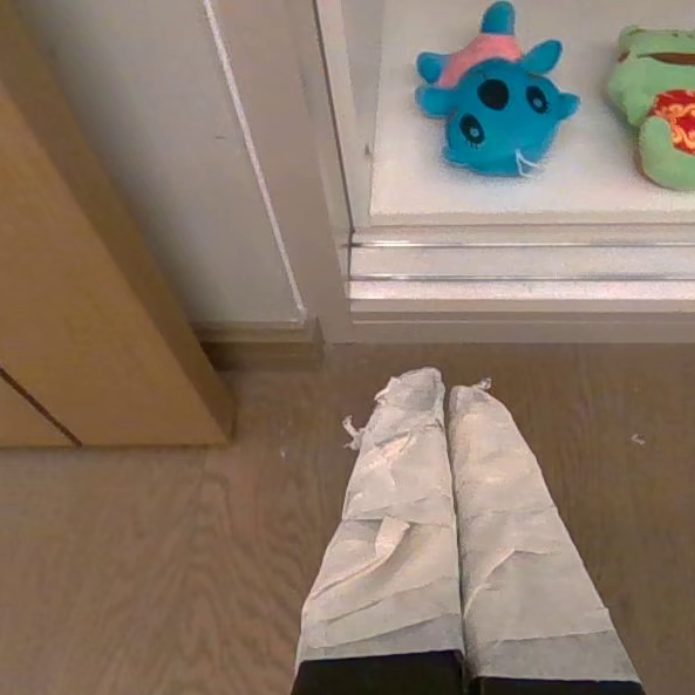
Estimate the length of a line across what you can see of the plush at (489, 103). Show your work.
Physical span: about 15.5 cm
Endpoints: (445, 134), (561, 54)
Span in pixels = sqrt((561 - 445)^2 + (134 - 54)^2) = 141 px
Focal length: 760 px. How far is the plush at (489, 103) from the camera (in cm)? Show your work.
Distance = focal length * physical span / span in pixels = 760 * 15.5 / 141 = 83.5 cm
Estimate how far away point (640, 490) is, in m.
0.769
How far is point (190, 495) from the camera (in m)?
0.810
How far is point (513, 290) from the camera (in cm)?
79.6
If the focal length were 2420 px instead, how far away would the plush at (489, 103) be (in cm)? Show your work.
Distance = focal length * physical span / span in pixels = 2420 * 15.5 / 141 = 266.0 cm
